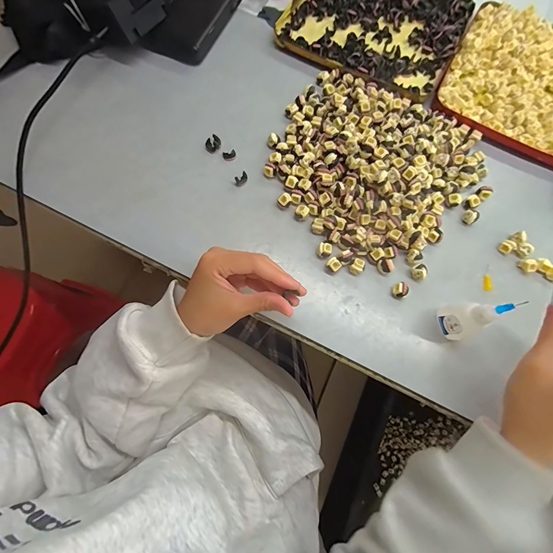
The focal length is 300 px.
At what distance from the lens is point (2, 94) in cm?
39.1

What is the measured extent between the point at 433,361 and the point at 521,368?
74mm

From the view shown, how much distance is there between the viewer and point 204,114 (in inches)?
15.16

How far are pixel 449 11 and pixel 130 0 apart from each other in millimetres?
456

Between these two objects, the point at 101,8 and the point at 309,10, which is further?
the point at 309,10

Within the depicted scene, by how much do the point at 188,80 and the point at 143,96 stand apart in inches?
2.50

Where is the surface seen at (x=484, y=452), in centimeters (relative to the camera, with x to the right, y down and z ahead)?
(17.7, 15.0, 25.4)

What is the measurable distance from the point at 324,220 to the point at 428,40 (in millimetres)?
348

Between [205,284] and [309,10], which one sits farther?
[309,10]

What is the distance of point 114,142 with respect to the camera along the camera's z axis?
37.6cm

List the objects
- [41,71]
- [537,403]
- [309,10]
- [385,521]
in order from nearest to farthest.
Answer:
[537,403], [385,521], [41,71], [309,10]

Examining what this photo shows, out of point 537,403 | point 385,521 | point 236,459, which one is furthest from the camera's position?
point 236,459

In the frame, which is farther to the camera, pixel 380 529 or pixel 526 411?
pixel 380 529

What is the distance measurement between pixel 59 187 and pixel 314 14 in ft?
1.436

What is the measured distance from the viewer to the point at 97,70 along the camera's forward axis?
15.80 inches

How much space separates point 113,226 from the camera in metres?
0.343

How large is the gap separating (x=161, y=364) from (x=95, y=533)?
127mm

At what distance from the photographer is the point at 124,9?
1.166ft

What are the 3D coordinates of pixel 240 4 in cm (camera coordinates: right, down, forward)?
(-5.5, -41.6, 45.7)

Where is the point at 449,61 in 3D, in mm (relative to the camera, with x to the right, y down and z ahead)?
(245, -304, 423)

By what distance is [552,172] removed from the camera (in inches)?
14.95

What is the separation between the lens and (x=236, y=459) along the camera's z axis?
1.122 feet

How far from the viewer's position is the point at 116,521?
21.7 cm
